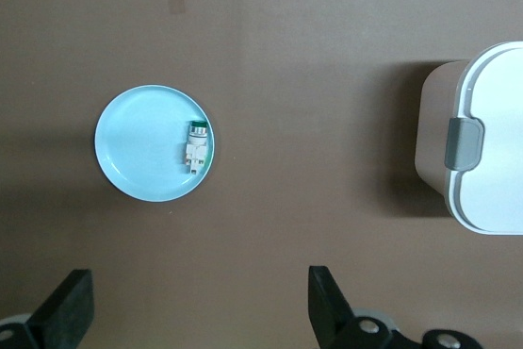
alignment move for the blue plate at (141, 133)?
Move the gripper 12.3 cm left and 3.3 cm up.
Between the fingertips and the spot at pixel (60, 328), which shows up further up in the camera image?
In the camera image, the fingertips appear further up.
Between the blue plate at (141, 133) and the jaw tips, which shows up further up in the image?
The blue plate at (141, 133) is further up in the image.
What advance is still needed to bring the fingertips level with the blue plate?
Roughly 41.9 cm.
